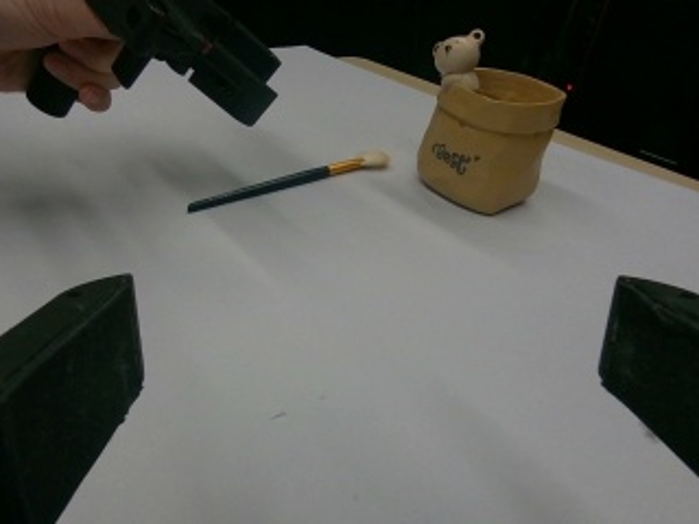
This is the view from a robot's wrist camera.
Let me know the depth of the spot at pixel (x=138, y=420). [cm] Around 17.3cm.
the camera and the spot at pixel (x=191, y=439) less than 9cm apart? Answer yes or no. no
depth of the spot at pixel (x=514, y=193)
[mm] Maybe 321mm.
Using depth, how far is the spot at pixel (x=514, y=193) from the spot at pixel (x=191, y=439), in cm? My estimate is 25.1cm.
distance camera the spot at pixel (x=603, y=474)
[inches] The spot at pixel (x=603, y=474) sits about 6.9in away.
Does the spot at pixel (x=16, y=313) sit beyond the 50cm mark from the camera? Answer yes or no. no
